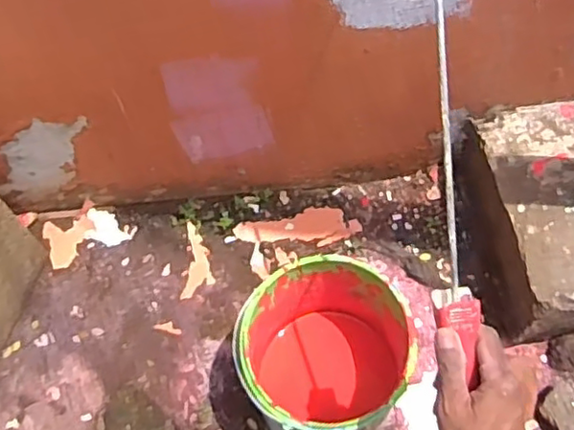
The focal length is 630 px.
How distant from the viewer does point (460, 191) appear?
949 mm

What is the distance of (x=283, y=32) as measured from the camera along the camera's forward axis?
674 mm

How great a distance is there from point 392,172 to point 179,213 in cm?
32.8

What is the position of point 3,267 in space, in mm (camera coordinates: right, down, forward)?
(-359, 62, 853)

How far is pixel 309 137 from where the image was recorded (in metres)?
0.861

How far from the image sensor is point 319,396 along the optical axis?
0.820 metres

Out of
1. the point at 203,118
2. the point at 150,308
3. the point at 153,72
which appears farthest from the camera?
the point at 150,308

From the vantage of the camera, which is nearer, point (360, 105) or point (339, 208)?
point (360, 105)

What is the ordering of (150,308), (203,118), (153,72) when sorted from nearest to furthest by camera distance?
(153,72), (203,118), (150,308)

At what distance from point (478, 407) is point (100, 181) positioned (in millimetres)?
639

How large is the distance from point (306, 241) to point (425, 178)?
21.0 cm

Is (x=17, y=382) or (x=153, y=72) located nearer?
(x=153, y=72)

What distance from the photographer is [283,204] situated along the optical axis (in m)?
0.973

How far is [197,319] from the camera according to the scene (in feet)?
2.975

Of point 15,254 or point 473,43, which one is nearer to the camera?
point 473,43

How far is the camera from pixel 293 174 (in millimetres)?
940

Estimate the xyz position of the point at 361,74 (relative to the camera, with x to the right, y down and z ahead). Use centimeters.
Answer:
(9.4, -17.5, 75.6)

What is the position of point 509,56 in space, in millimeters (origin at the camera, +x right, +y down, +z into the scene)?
(281, -199, 752)

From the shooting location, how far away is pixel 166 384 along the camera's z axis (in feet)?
2.849

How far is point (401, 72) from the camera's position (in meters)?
0.759

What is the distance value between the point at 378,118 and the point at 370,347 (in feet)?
1.004

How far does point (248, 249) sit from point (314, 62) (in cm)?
32.3

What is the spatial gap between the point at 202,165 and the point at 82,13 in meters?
0.310
